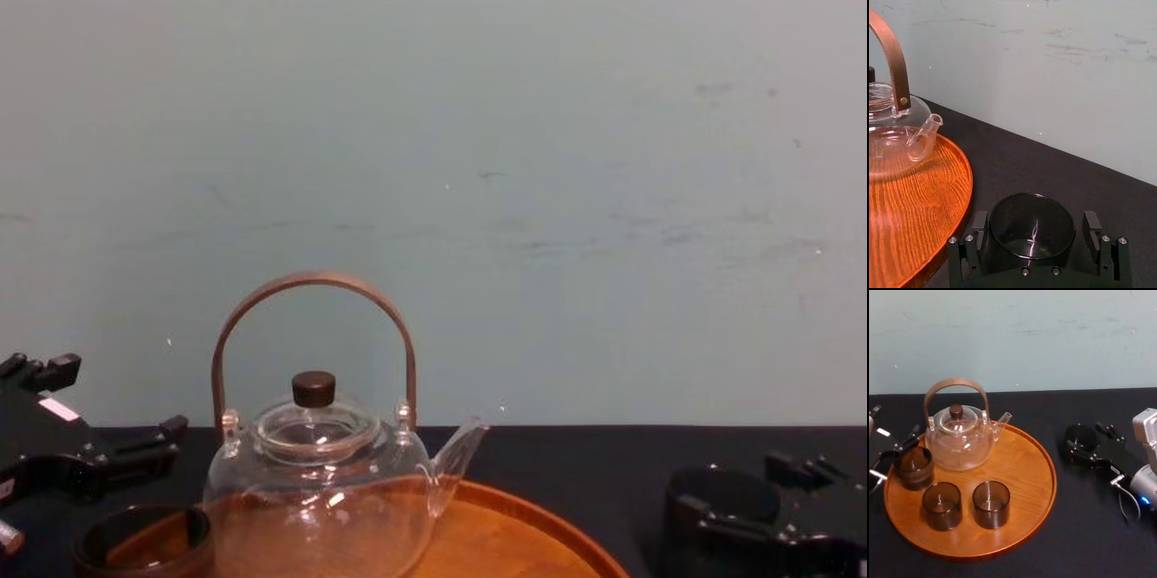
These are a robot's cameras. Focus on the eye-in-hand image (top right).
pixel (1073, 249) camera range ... 9.1 inches
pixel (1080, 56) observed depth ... 13.3 inches
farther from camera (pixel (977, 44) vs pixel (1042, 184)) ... pixel (977, 44)
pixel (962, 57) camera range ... 18.6 inches
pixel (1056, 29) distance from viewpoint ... 13.6 inches
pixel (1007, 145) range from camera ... 16.2 inches
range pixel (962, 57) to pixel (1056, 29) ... 8.1 inches
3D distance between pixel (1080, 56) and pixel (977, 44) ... 7.9 inches
